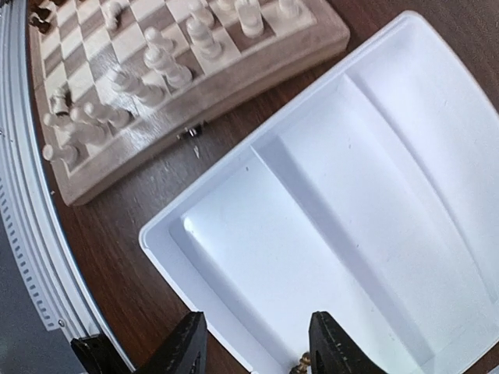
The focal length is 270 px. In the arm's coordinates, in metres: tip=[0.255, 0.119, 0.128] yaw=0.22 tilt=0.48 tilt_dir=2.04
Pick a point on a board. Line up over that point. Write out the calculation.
Board: pixel (79, 51)
Where the gripper would land: (275, 262)
Offset right in the image ≈ -0.184 m
Offset up in the image ≈ 0.197 m
Image right, in the arm's axes = (cos(yaw), sin(yaw)) = (cos(0.22), sin(0.22)) = (0.976, 0.218)
Image up, in the arm's axes = (-sin(yaw), cos(yaw)) = (-0.218, 0.976)
Move = offset right · image right + offset up · image up = -0.184 · (0.976, 0.218) + 0.197 · (-0.218, 0.976) = (-0.223, 0.152) m
Goal = tip + move = (0.255, 0.119) + (-0.223, 0.152) = (0.032, 0.271) m
Length of the move = √((-0.223)² + 0.152²) = 0.270 m
Already lined up (within 0.02 m)? 0.270 ≥ 0.02, so no
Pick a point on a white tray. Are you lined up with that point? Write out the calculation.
White tray: pixel (352, 209)
Where the gripper would land: (275, 262)
Offset right in the image ≈ 0.060 m
Offset up in the image ≈ 0.039 m
Image right, in the arm's axes = (cos(yaw), sin(yaw)) = (cos(0.22), sin(0.22)) = (0.976, 0.218)
Image up, in the arm's axes = (-sin(yaw), cos(yaw)) = (-0.218, 0.976)
Move = offset right · image right + offset up · image up = 0.060 · (0.976, 0.218) + 0.039 · (-0.218, 0.976) = (0.050, 0.051) m
Goal = tip + move = (0.255, 0.119) + (0.050, 0.051) = (0.305, 0.170) m
Length of the move = √(0.050² + 0.051²) = 0.071 m
Lined up (within 0.02 m)? 0.071 ≥ 0.02, so no
